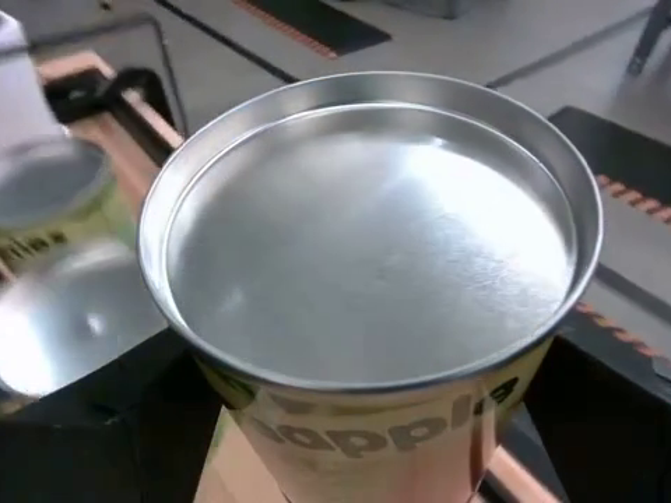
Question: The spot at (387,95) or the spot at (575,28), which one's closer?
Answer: the spot at (387,95)

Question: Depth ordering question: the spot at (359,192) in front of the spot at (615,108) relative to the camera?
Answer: yep

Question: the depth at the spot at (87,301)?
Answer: 17.4 centimeters

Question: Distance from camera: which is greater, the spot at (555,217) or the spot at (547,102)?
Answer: the spot at (547,102)

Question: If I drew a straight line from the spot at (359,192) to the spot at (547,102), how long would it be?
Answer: 225.9 centimeters

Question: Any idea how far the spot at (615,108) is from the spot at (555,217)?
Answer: 235.4 centimeters

